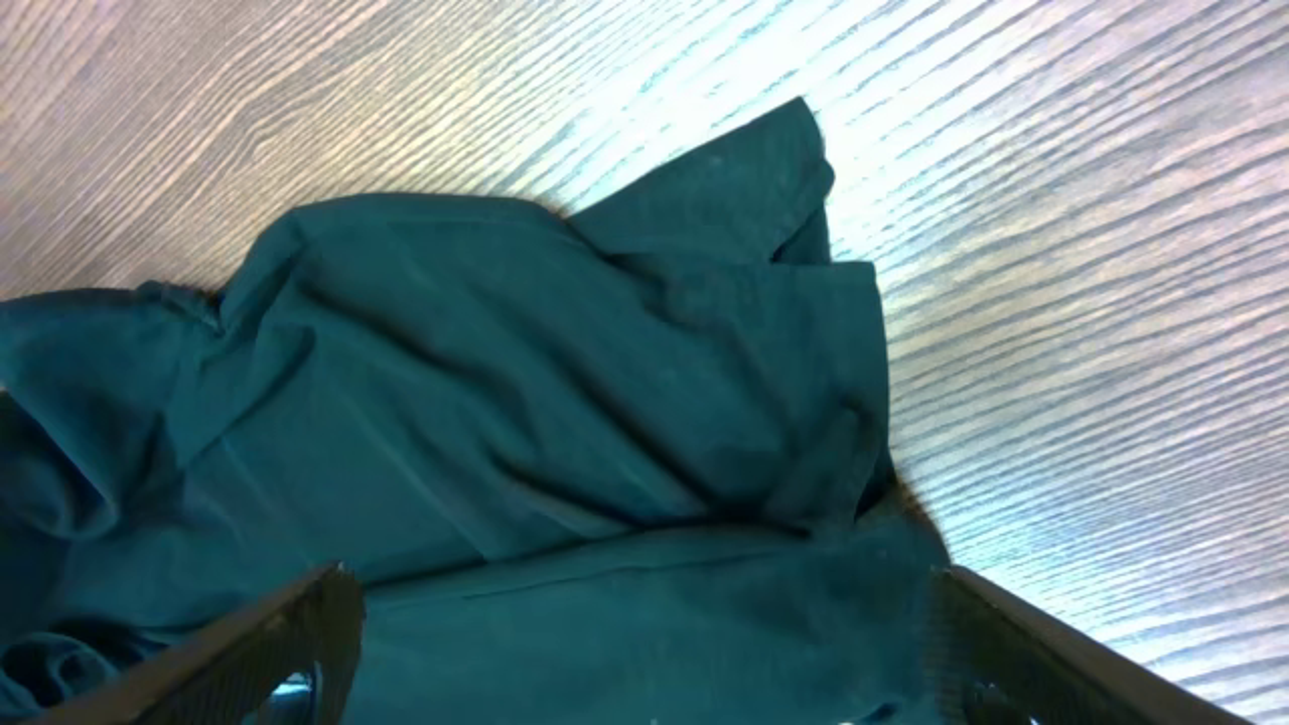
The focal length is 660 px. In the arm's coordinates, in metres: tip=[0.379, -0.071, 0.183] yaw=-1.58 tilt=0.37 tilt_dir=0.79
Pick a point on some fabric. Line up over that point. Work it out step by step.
Fabric: pixel (520, 405)
Going straight down, the gripper lands at: (760, 368)
Gap right in the image ≈ -0.110 m
Gap up in the image ≈ -0.024 m
Image right, in the arm's axes = (cos(yaw), sin(yaw)) = (cos(-1.58), sin(-1.58)) = (-0.009, -1.000)
Image up, in the arm's axes = (-sin(yaw), cos(yaw)) = (1.000, -0.009)
Move = gap right × image right + gap up × image up = -0.110 × (-0.009, -1.000) + (-0.024) × (1.000, -0.009) = (-0.023, 0.110) m
Goal = tip + move = (0.379, -0.071) + (-0.023, 0.110) = (0.356, 0.039) m
Distance to move = √((-0.023)² + 0.110²) = 0.112 m
Lined up before moving (within 0.02 m)? 0.112 ≥ 0.02, so no
